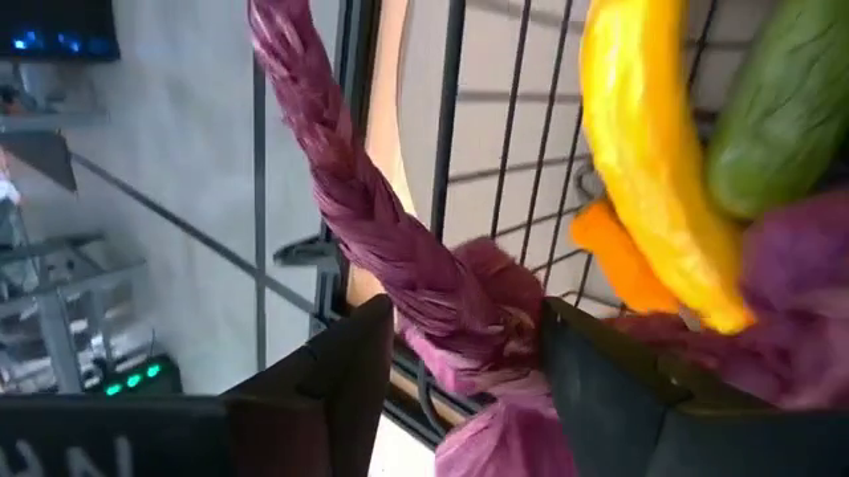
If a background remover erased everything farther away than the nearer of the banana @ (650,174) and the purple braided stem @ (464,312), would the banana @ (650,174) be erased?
yes
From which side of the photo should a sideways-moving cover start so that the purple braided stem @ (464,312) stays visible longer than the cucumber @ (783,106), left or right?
right
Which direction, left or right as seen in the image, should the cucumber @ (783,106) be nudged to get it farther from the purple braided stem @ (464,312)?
right
